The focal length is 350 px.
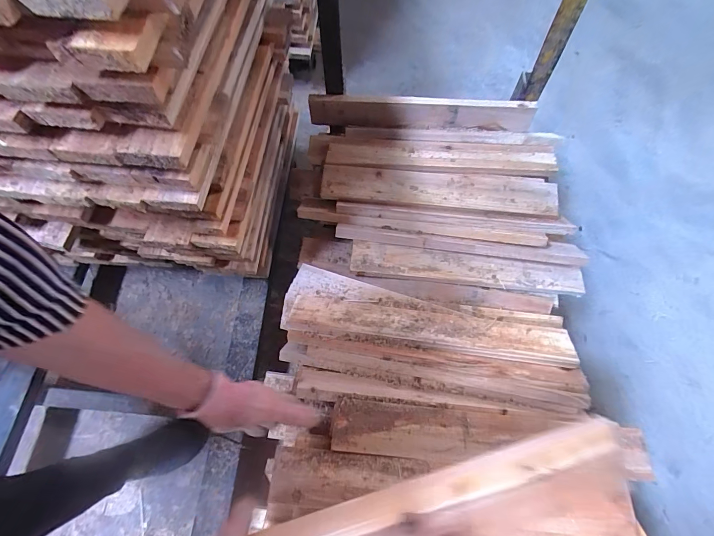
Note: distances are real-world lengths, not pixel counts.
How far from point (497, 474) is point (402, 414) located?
20.7 centimetres

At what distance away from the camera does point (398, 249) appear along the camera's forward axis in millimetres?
709

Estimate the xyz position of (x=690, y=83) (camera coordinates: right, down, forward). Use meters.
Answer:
(1.053, -0.582, 1.099)

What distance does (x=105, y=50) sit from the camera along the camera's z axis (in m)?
0.279

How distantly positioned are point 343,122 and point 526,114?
0.403 meters

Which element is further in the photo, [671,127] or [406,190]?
[671,127]

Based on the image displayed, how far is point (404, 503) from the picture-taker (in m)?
0.336

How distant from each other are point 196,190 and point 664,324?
46.02 inches

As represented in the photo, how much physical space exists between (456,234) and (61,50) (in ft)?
2.049

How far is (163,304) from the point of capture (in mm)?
918

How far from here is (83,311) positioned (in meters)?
0.315

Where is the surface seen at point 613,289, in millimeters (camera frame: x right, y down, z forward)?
(711, 60, 967)

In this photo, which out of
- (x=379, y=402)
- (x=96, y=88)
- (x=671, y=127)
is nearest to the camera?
(x=96, y=88)

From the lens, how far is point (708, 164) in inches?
44.19

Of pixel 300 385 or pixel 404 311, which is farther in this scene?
pixel 404 311

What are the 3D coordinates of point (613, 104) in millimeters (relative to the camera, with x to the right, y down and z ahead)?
(899, -571, 1220)

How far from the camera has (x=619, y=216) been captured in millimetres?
1061

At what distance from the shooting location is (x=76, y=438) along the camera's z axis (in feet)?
2.593

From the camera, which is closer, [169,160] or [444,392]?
[169,160]

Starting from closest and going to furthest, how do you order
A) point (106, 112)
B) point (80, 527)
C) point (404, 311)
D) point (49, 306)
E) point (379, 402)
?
point (49, 306) → point (106, 112) → point (379, 402) → point (404, 311) → point (80, 527)

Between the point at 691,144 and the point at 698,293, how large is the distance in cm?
52.0

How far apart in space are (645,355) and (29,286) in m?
1.203

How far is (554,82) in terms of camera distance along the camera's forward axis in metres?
1.090
